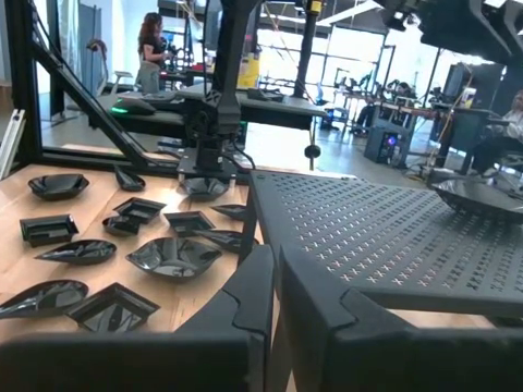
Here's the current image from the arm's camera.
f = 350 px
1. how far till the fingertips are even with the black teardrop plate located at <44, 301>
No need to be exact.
18 cm.
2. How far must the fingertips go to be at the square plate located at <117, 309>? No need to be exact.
Looks like 28 cm.
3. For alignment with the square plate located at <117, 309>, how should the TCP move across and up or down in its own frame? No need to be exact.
Move 13 cm to the left and 16 cm down.
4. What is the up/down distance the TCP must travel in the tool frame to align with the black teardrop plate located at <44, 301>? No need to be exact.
Offset is 15 cm down.
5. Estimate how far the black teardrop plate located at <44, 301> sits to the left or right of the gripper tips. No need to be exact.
Looks like 20 cm to the left.
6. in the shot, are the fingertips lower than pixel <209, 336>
No.
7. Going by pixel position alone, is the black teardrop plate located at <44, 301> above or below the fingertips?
The black teardrop plate located at <44, 301> appears below the fingertips in the picture.
